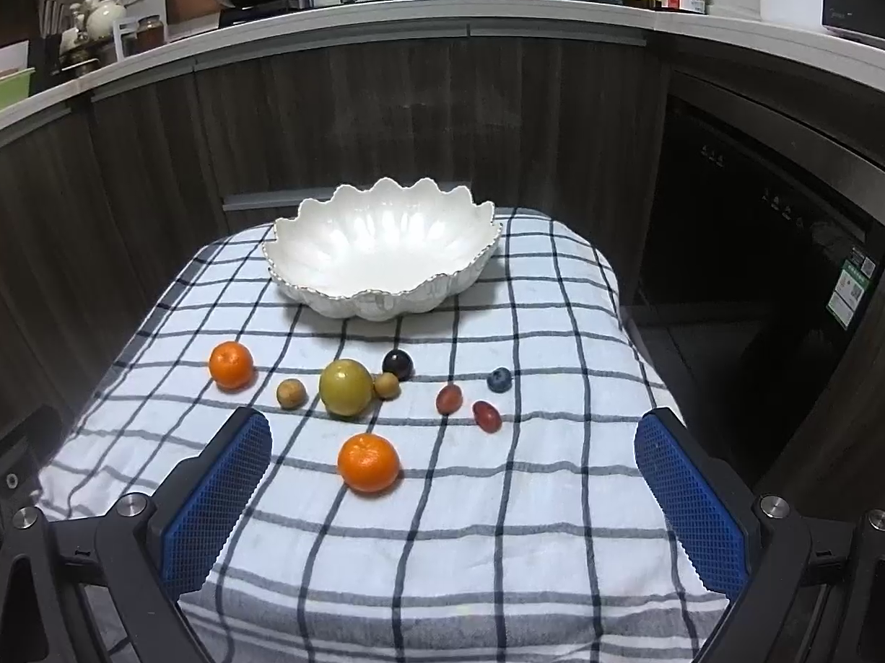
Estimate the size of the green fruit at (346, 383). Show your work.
Actual size: about 4.8 cm
Edge pixels: (346, 359), (346, 417)
Size in pixels = 417 - 359 = 58 px
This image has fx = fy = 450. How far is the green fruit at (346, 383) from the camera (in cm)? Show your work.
Depth = focal length * actual size / size in pixels = 450 * 4.8 / 58 = 37.2 cm
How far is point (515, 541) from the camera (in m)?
0.26
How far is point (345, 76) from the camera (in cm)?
78.7
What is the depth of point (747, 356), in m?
0.56
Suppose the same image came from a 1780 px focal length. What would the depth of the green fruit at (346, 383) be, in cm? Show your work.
Depth = focal length * actual size / size in pixels = 1780 * 4.8 / 58 = 147.3 cm
